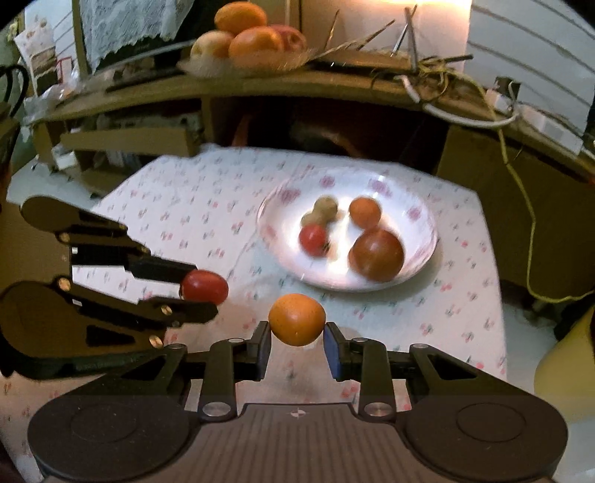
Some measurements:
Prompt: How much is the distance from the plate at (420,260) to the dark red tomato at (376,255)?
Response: 5.9 centimeters

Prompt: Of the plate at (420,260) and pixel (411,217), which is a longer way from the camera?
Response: Pixel (411,217)

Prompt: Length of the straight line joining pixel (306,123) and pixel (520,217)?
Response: 38.9 centimeters

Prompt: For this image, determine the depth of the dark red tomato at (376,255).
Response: 19.6 centimeters

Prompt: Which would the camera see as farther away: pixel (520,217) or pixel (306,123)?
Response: Pixel (306,123)

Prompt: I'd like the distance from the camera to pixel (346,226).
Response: 29.1 centimeters

